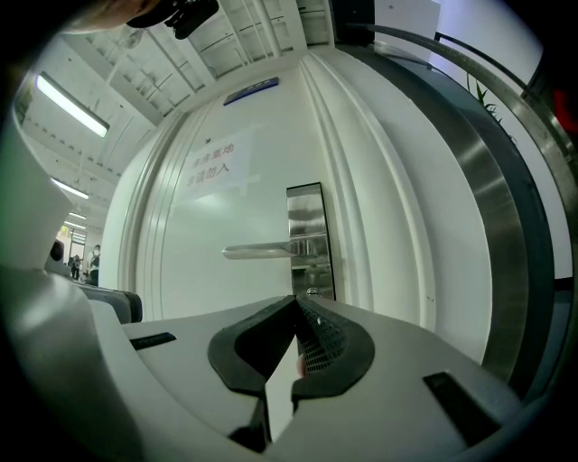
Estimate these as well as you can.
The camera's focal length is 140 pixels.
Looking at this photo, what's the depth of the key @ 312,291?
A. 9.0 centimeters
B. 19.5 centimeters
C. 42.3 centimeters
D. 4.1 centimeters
B
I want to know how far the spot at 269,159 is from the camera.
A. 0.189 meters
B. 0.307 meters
B
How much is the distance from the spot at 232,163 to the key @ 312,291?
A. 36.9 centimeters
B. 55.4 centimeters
A
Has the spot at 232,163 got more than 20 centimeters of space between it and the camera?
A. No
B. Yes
B
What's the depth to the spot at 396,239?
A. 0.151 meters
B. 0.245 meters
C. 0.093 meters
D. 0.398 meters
A
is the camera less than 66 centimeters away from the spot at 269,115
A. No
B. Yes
B
